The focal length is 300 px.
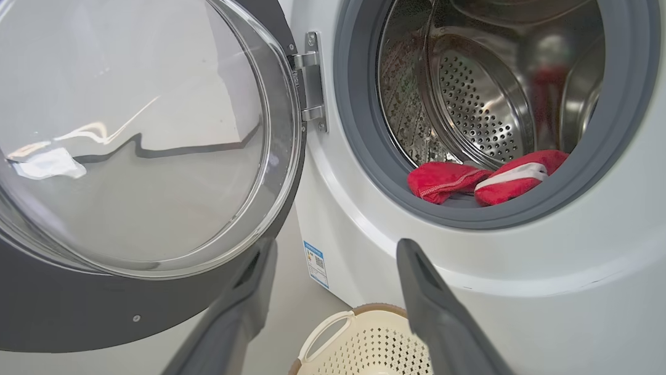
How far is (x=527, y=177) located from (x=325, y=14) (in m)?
0.317

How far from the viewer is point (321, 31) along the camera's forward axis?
16.16 inches

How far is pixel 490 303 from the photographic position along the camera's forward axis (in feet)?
1.176

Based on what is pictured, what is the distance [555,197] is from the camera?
279 millimetres

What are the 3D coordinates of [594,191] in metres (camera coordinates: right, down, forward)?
(0.226, 0.003, 0.258)

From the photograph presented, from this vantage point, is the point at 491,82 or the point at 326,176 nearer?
the point at 326,176

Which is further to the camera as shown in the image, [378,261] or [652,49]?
[378,261]

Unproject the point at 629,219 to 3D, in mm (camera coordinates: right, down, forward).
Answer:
(246, 26, 244)

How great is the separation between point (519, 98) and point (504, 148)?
0.102 metres

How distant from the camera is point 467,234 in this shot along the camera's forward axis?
0.369 metres

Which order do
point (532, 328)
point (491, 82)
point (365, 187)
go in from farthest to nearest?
point (491, 82) → point (365, 187) → point (532, 328)

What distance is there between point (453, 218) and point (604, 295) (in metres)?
0.157

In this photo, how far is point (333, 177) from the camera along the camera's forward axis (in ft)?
1.665

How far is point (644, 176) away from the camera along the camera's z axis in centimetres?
22.9

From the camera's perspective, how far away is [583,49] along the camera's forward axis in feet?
1.562

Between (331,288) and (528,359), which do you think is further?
(331,288)

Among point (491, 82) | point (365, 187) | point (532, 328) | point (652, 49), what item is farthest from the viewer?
point (491, 82)

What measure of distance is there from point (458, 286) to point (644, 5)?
0.315 metres

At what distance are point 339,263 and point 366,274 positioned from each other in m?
0.074

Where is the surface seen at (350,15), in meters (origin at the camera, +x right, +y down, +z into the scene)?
(0.021, -0.208, 0.368)

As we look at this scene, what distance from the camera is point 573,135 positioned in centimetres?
52.3

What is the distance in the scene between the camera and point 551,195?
0.923 feet

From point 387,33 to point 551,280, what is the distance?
14.45 inches
